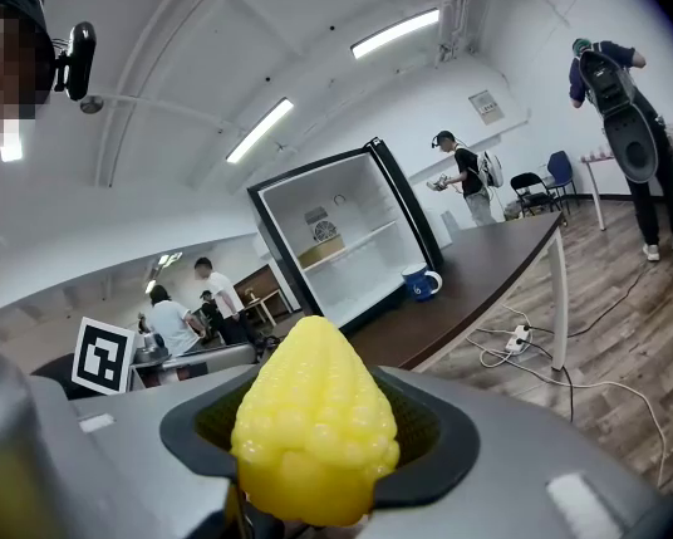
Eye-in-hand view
farther from camera: the surface at (180, 260) or the surface at (196, 211)? Reply in plain English. The farther one is the surface at (180, 260).
How far away from the viewer does the surface at (427, 254) sit? Reply in plain English. It's 592 mm away.
Which sits in front relative to the camera, the surface at (181, 295) or the surface at (306, 256)? Reply in plain English. The nearer one is the surface at (306, 256).
Based on this photo, what's the distance between the surface at (320, 210) and the surface at (180, 260)? Reply in plain English. Just about 4782 mm.
How far into the scene is the surface at (340, 225), counting from the camera? Reply in plain English. Estimated at 747 mm.
